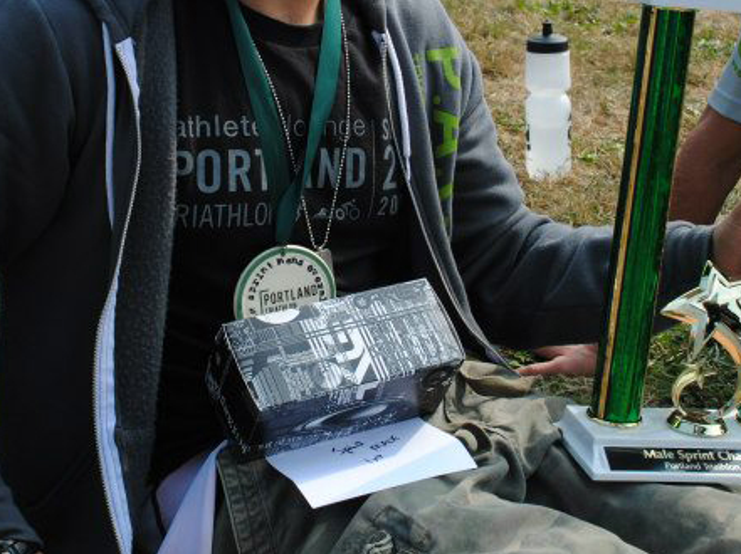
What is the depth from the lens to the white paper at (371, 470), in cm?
218.2
